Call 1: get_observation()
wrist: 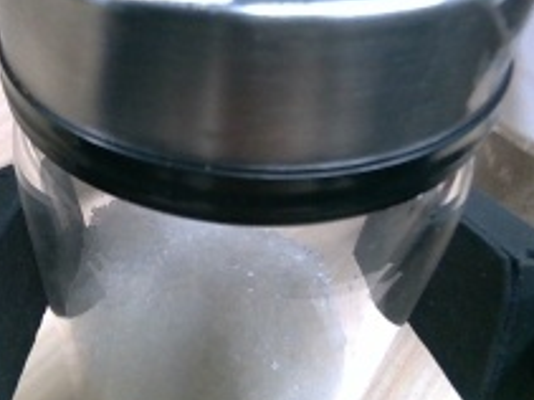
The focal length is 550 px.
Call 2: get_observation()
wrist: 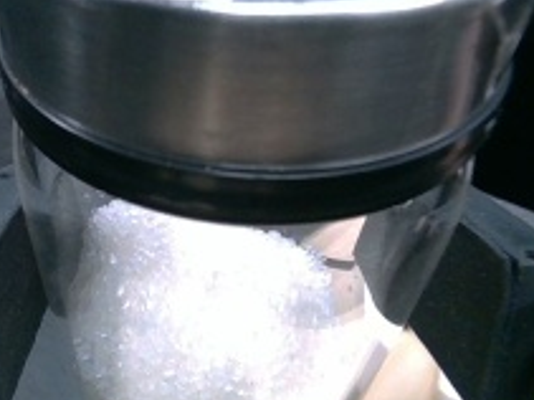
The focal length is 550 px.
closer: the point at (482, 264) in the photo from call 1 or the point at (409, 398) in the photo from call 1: the point at (482, 264) in the photo from call 1
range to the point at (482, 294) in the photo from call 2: 8.8 cm
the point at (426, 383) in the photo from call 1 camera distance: 21.1 cm
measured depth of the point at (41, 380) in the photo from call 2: 38.9 cm
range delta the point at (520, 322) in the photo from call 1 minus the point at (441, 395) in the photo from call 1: -12.4 cm
